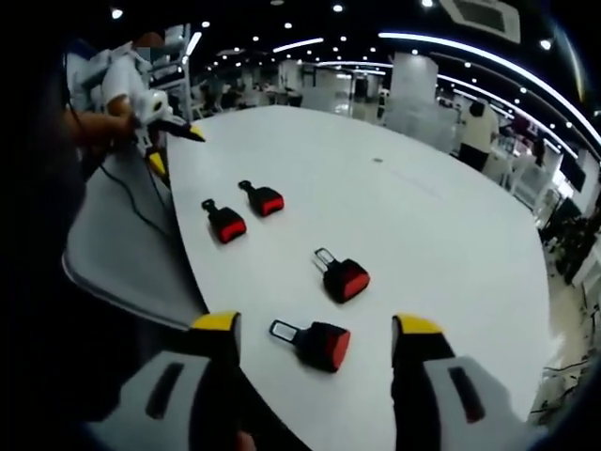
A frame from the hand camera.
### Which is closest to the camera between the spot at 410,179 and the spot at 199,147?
The spot at 410,179

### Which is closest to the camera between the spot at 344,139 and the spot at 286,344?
The spot at 286,344

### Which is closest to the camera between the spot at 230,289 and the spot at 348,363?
The spot at 348,363

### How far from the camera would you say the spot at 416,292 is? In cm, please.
~25.6 centimetres

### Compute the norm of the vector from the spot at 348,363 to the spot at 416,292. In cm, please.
~14.8 centimetres

